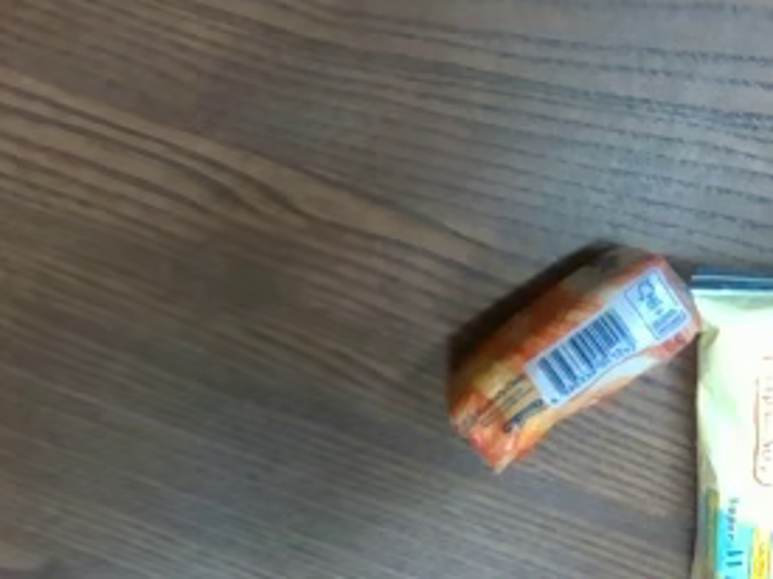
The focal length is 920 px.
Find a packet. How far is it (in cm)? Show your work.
Location: (611, 321)
Edge pixels: (457, 425), (677, 279)
Span in the image = sqrt((677 - 457)^2 + (425 - 279)^2) = 264 px
Actual span: about 7.3 cm
Depth = focal length * actual span / span in the image = 920 * 7.3 / 264 = 25.4 cm
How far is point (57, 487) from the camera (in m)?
0.328
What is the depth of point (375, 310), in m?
0.307
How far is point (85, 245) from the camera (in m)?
0.310
